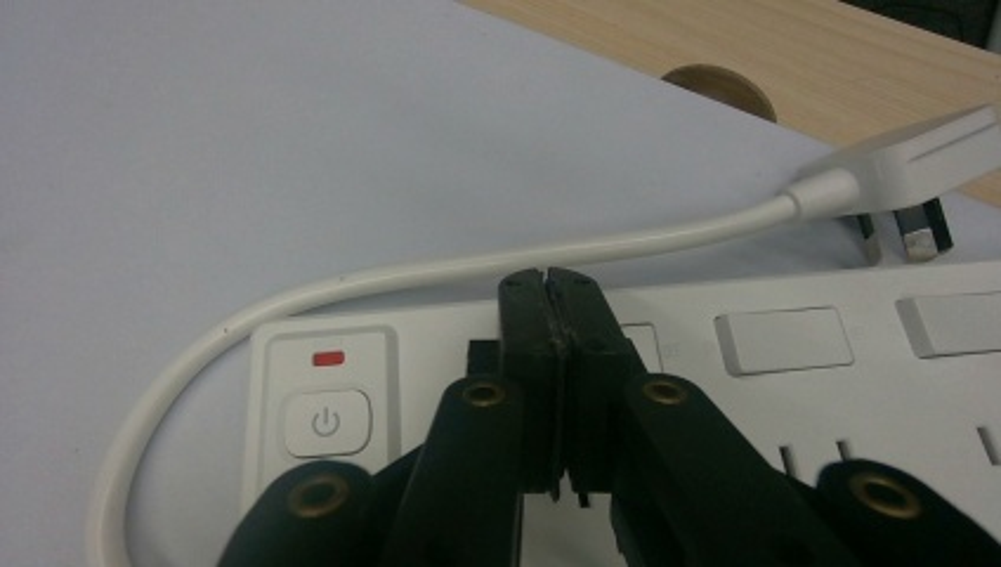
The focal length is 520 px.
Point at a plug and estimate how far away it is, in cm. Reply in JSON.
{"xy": [914, 161], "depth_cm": 12.1}
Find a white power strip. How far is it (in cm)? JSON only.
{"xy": [844, 360], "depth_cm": 11.3}
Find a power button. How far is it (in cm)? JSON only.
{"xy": [329, 416], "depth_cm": 10.8}
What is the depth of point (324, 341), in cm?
11.4
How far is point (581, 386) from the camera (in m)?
0.074
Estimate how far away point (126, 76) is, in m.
0.174
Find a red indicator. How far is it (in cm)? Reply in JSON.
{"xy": [324, 360], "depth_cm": 11.2}
